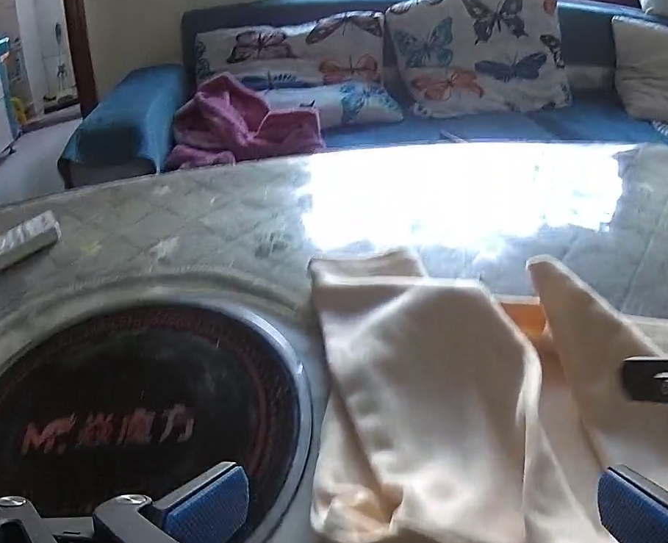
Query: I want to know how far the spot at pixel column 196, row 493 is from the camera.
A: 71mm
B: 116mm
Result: B
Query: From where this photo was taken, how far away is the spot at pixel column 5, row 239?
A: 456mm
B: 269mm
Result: A
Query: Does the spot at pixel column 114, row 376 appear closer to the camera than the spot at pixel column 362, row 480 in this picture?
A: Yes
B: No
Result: B
